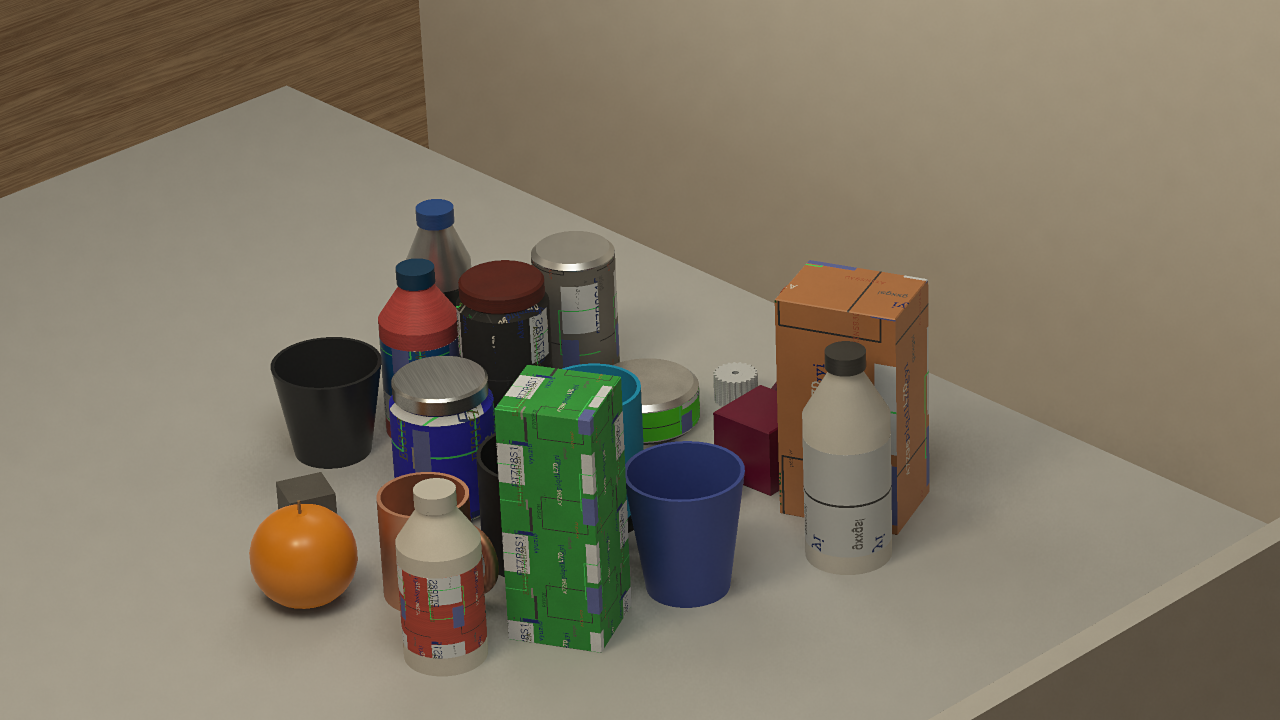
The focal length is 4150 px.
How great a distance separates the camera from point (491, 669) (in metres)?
2.95

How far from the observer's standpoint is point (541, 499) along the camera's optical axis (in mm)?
2915

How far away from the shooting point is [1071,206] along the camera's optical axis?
337.7 centimetres

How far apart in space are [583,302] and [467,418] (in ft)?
0.66

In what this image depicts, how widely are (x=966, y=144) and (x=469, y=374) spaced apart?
0.55m

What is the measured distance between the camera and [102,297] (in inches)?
137.13

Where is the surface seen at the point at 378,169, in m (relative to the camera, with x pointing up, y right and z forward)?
(0.169, -0.232, 3.683)

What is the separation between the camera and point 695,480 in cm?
303.8

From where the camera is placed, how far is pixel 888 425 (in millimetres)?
3008

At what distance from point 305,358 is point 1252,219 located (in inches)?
29.32

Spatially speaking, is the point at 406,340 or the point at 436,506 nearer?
the point at 436,506

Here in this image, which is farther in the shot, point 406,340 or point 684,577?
point 406,340

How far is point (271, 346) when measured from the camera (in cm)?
339.4

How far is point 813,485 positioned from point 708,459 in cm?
7.9

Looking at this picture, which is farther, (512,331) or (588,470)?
(512,331)

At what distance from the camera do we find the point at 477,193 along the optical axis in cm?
363.2

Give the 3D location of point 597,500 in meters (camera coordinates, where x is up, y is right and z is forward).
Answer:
(-0.098, -0.030, 2.909)
